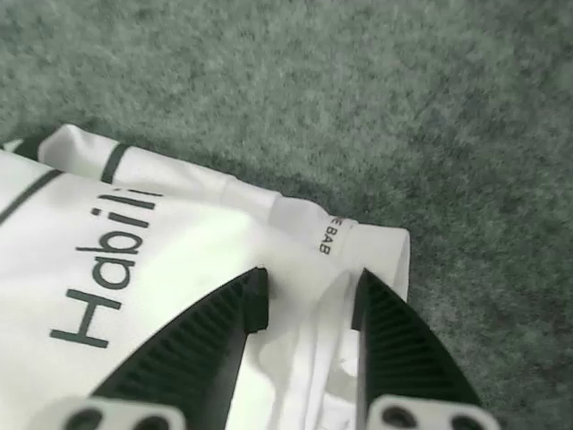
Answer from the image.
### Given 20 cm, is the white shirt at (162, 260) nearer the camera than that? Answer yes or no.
Yes.

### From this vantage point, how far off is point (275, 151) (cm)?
Roughly 15.2 cm.

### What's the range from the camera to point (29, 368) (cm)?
About 12.9 cm from the camera.

